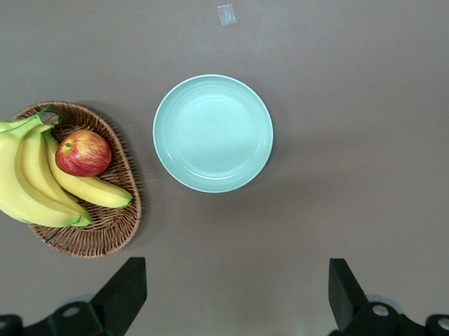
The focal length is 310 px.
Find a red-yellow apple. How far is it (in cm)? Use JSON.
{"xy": [84, 154], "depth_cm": 46.3}
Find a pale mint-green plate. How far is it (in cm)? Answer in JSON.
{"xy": [212, 124], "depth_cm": 52.7}
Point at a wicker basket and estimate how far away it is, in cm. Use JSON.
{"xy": [114, 226], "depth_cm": 55.1}
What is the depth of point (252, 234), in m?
0.574
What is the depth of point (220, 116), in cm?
52.4
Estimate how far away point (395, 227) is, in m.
0.571
